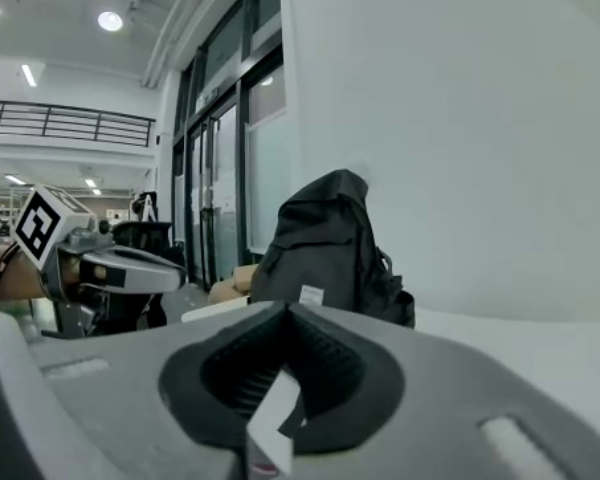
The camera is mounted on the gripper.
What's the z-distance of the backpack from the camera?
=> 33.2 cm
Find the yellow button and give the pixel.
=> I'd need a view that shows the yellow button, and this one doesn't.
